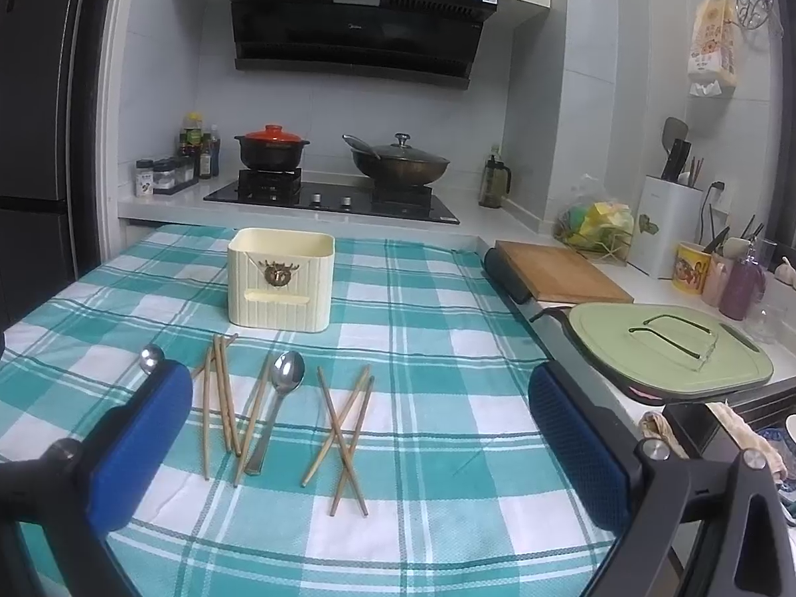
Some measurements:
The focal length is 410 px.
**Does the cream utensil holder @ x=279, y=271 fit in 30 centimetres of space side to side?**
Yes.

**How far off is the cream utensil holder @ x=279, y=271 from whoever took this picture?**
Looks like 59.3 centimetres.

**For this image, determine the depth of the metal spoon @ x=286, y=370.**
Somewhere near 49.7 centimetres.

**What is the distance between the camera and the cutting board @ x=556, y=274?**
It's 74.8 centimetres away.

